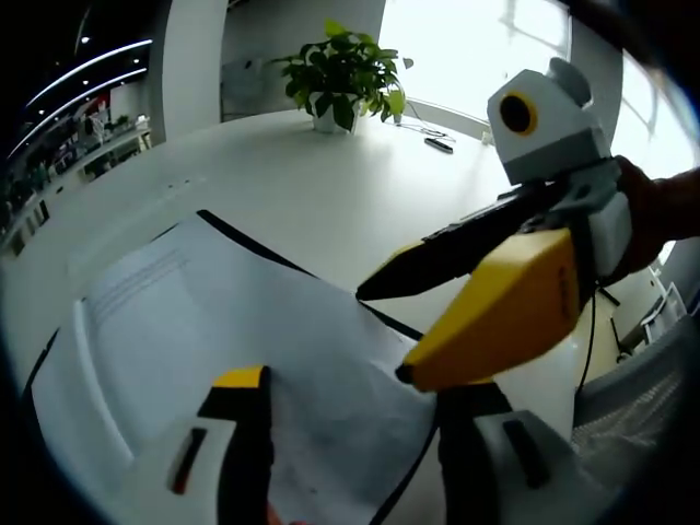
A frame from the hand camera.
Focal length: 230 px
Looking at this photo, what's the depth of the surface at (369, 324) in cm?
approximately 15.2cm
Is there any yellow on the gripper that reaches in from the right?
Yes, one of its jaws is largely yellow.
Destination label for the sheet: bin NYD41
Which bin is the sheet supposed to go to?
Bin NYD41
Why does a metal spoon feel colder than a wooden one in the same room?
Metal conducts heat away from your hand faster than wood does.
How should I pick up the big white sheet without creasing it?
Lift it gently by its edges with support on both sides so it doesn't fold.
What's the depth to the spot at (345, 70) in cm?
approximately 43.5cm
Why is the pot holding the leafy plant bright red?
The pot is actually white, not bright red.
